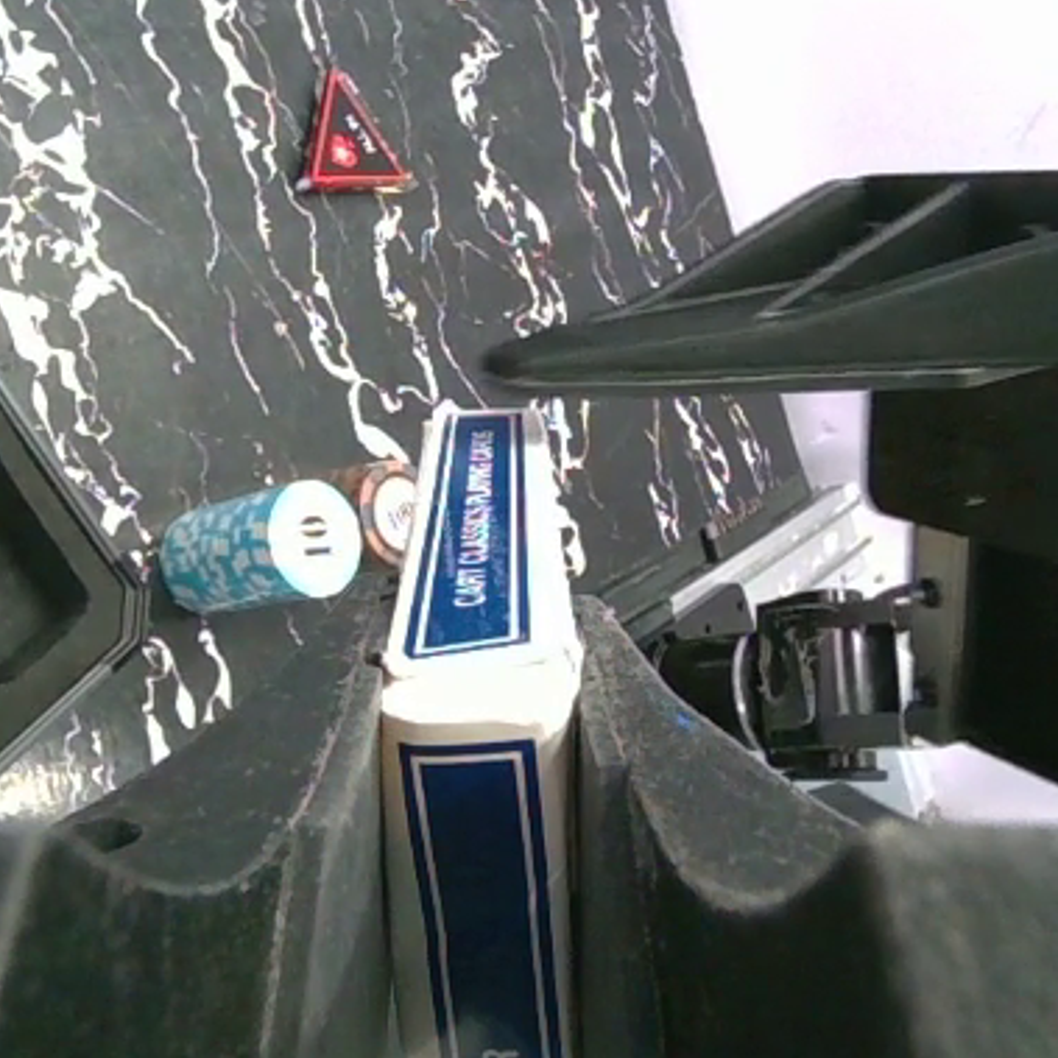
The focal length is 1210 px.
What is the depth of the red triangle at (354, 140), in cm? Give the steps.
Real span: about 4.8 cm
Edges: (354, 90), (354, 191)
Span in the image = 191 - 90 = 101 px
Depth = focal length * real span / span in the image = 1210 * 4.8 / 101 = 57.5 cm
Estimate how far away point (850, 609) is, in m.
0.554
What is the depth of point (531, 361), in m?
0.169
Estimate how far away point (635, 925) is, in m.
0.076
